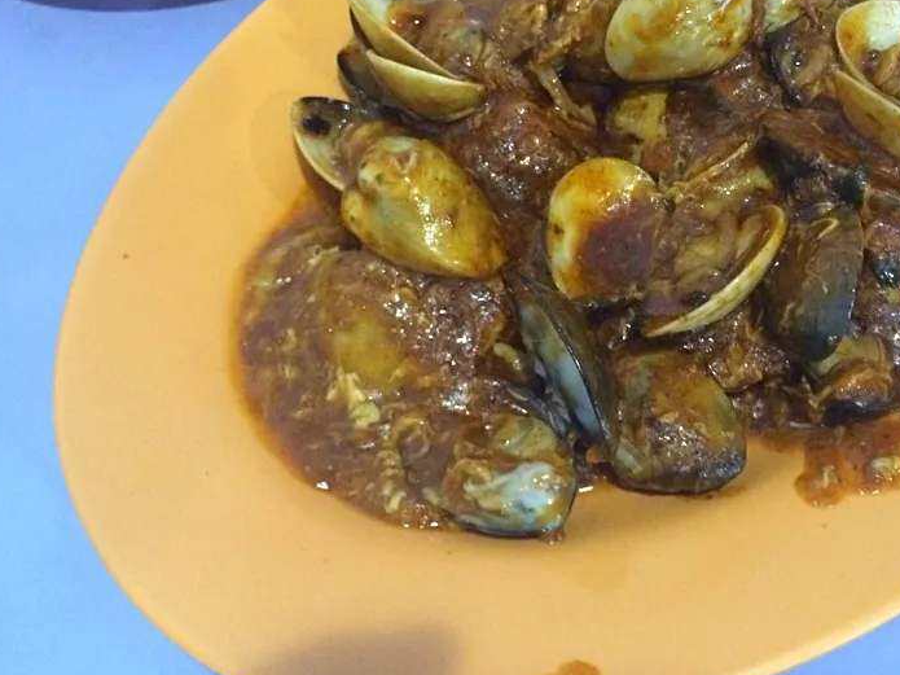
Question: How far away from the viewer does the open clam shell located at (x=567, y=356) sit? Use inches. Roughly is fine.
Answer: Around 12 inches

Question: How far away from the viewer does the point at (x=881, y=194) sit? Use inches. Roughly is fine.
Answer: Around 13 inches

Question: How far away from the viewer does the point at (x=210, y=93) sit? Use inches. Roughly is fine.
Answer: Around 15 inches

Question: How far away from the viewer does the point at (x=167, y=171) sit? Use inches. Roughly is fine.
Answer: Around 14 inches

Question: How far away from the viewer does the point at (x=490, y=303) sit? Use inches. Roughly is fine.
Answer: Around 13 inches

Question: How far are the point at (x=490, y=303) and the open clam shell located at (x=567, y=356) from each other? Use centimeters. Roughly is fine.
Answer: Around 4 centimeters

